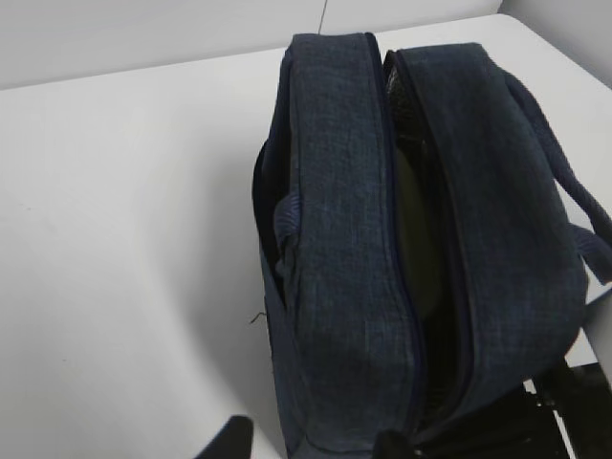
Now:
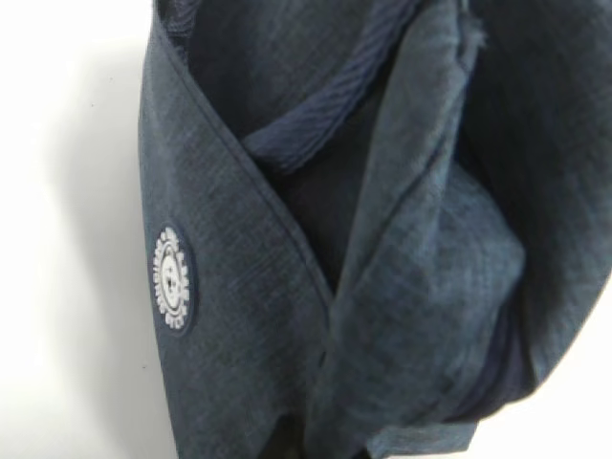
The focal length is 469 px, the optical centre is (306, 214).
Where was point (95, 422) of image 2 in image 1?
[230, 368]
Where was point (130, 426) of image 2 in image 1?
[248, 375]
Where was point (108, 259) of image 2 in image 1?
[249, 272]
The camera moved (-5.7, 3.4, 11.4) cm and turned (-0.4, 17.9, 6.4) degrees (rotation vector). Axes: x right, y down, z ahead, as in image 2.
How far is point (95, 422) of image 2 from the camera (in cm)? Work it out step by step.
Same point in image 1: (230, 368)
Lens distortion: small
With the camera's turn undone = (230, 368) rotated by (0.4, -17.9, -6.4) degrees = (87, 397)
Disparity in y = 397 - 422 = -25 px
Pixels from centre = 397 - 214 = 183 px
Depth = (focal length * move down - pixels from centre * move ahead) / disparity = (469 * 3.4 - 183 * 11.4) / (-25) = (1594.6 - 2086.2) / (-25) = -491.6 / (-25) = 19.7 cm
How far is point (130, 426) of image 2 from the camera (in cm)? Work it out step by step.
Same point in image 1: (248, 375)
Lens distortion: small
With the camera's turn undone = (248, 375) rotated by (0.4, -17.9, -6.4) degrees = (109, 400)
Disparity in y = 400 - 426 = -26 px
Pixels from centre = 400 - 214 = 186 px
Depth = (focal length * move down - pixels from centre * move ahead) / disparity = (469 * 3.4 - 186 * 11.4) / (-26) = (1594.6 - 2120.4) / (-26) = -525.8 / (-26) = 20.2 cm
